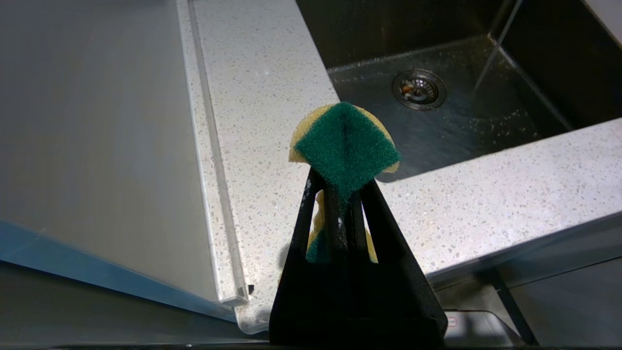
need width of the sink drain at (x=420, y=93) 0.116 metres
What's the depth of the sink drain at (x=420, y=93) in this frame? 0.696 metres
